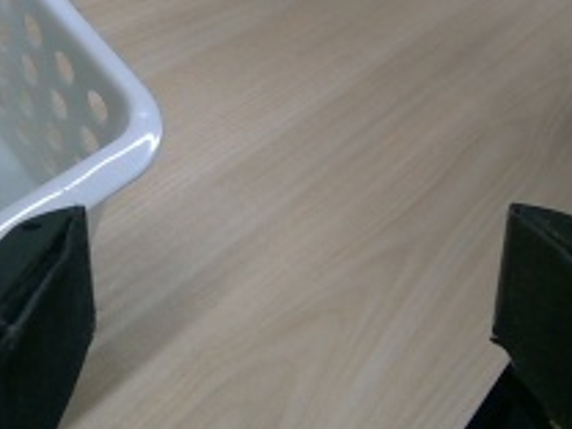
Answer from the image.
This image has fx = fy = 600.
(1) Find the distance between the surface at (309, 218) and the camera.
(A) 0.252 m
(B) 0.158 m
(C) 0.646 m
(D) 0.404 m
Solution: (A)
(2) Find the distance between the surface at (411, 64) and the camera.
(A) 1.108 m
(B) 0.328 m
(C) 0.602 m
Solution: (B)
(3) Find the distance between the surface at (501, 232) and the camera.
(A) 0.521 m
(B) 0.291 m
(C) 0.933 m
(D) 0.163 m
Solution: (B)
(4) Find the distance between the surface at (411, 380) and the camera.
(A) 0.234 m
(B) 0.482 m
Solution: (A)
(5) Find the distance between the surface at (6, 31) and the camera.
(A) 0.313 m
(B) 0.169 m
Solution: (B)
